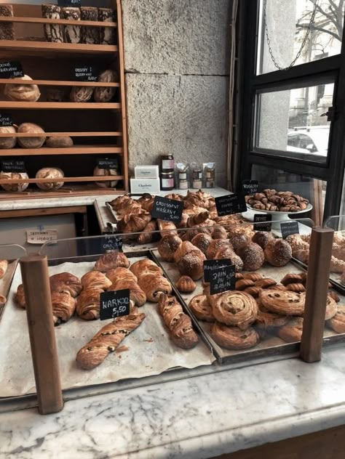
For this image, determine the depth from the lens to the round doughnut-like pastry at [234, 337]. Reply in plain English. The camera is separated from the round doughnut-like pastry at [234, 337] by 1.40 meters.
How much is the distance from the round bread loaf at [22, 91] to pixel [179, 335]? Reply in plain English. The round bread loaf at [22, 91] and pixel [179, 335] sit about 1.72 meters from each other.
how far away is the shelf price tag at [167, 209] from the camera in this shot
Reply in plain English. The camera is separated from the shelf price tag at [167, 209] by 1.97 meters.
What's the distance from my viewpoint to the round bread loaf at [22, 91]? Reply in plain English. Looking through the camera, the round bread loaf at [22, 91] is about 2.67 meters away.
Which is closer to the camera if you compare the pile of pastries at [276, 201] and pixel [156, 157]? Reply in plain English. Between the pile of pastries at [276, 201] and pixel [156, 157], the one closer to the camera is the pile of pastries at [276, 201].
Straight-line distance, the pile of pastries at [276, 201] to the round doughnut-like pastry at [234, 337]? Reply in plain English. A string stretched from the pile of pastries at [276, 201] to the round doughnut-like pastry at [234, 337] would measure 1.05 meters.
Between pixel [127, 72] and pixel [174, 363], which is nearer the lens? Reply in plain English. Between pixel [127, 72] and pixel [174, 363], the nearer to the camera turns out to be pixel [174, 363].
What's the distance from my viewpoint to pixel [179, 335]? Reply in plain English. From the viewpoint of this photo, pixel [179, 335] is 1.43 meters away.
